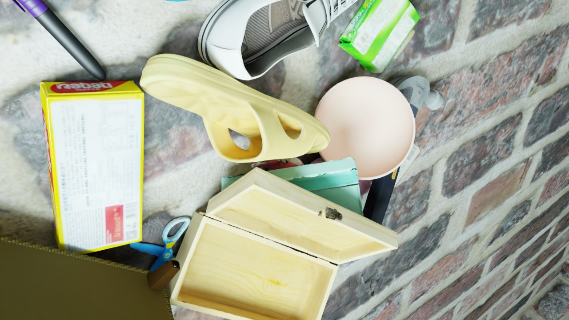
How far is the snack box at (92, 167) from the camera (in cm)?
45.1
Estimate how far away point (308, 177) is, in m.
0.565
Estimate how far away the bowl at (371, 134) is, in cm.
62.3
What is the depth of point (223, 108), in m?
0.454
